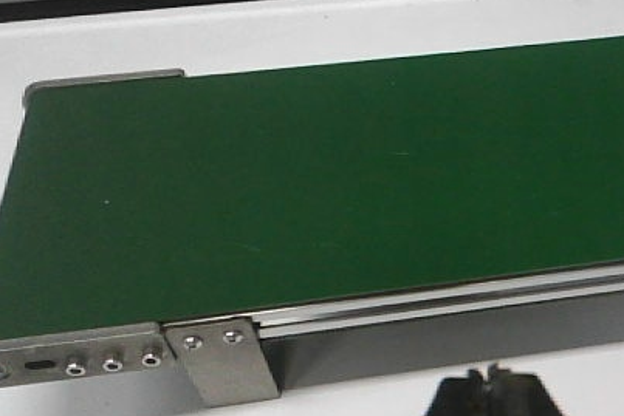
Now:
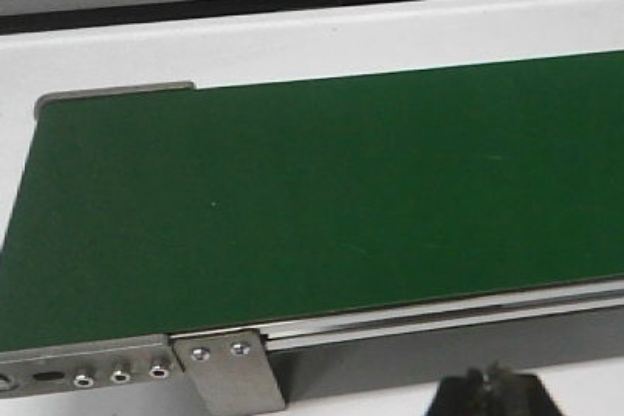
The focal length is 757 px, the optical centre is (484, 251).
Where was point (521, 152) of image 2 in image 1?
[514, 138]
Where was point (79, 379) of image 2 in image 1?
[71, 368]
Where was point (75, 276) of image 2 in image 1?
[66, 264]
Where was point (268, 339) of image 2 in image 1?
[261, 327]
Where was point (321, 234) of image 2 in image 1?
[314, 221]
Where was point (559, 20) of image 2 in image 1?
[552, 8]
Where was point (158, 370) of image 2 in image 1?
[150, 358]
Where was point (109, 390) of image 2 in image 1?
[101, 379]
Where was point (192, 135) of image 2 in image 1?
[183, 122]
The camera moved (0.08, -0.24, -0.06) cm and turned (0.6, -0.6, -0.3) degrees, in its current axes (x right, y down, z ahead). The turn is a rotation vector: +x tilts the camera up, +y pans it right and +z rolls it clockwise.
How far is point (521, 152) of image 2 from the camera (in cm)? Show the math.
Same point in image 1: (514, 138)
Lens distortion: small
Corrected for the turn = (514, 138) rotated by (-0.6, 0.6, 0.3) degrees = (522, 146)
Parallax in y = 146 − 152 = -6 px, too small to triangulate
Depth ≈ 37.0 cm
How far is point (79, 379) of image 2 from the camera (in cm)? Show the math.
Same point in image 1: (71, 368)
Lens distortion: small
Corrected for the turn = (71, 368) rotated by (-0.6, 0.6, 0.3) degrees = (80, 373)
Parallax in y = 373 − 379 = -6 px, too small to triangulate
Depth ≈ 30.4 cm
